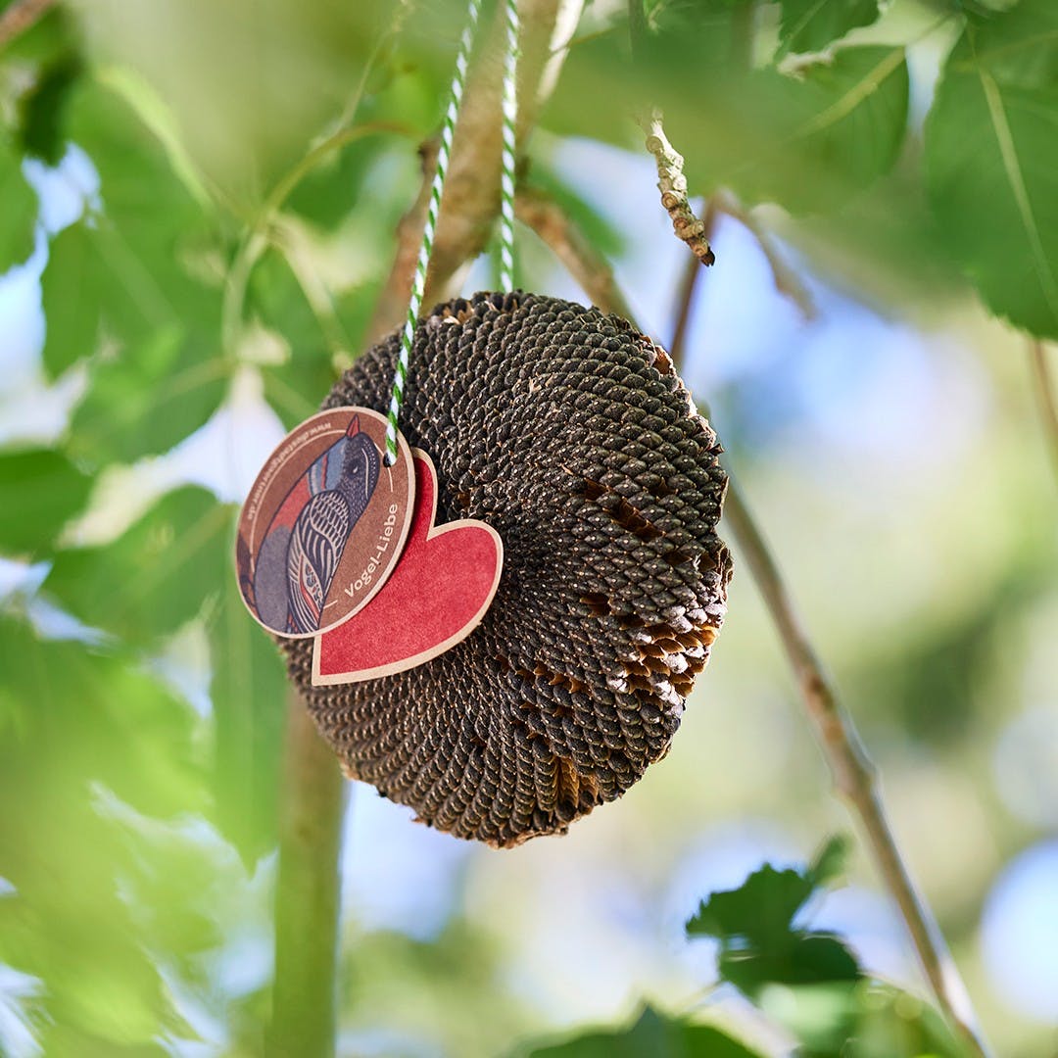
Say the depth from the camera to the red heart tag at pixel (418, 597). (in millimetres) 492 mm or so.
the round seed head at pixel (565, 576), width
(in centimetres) I'd say 14.5 cm.
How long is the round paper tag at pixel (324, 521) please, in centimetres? 6.9 cm, roughly.
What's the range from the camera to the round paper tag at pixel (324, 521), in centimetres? 51.7 cm, roughly.
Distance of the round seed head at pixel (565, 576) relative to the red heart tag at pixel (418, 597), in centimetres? 4.2 cm
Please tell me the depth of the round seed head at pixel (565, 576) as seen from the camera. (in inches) It's roughly 18.9 in from the lens.
